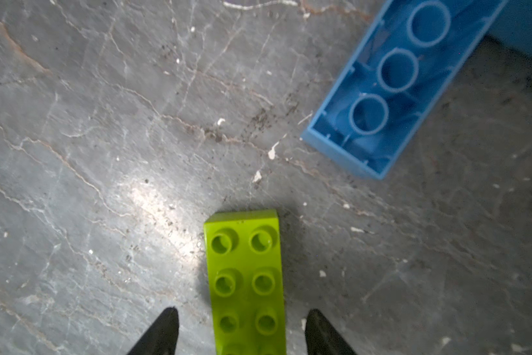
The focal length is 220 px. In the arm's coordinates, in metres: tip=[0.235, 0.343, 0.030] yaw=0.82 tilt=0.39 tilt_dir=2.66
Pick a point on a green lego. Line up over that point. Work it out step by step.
Green lego: pixel (246, 295)
Where the gripper would land: (240, 318)
Error right in the picture: about 0.003 m
Error up in the picture: about 0.011 m
Picture right, in the arm's axes = (cos(yaw), sin(yaw)) = (cos(0.82), sin(0.82)) = (0.682, 0.731)
Picture up, in the arm's axes = (-sin(yaw), cos(yaw)) = (-0.731, 0.682)
Move = error right * picture right + error up * picture up = 0.003 * (0.682, 0.731) + 0.011 * (-0.731, 0.682) = (-0.006, 0.010) m
New position = tip + move = (0.235, 0.343) + (-0.006, 0.010) = (0.229, 0.353) m
Length of the move = sqrt((-0.006)^2 + 0.010^2) = 0.012 m
Lined up already (within 0.02 m)? 0.012 < 0.02, so yes
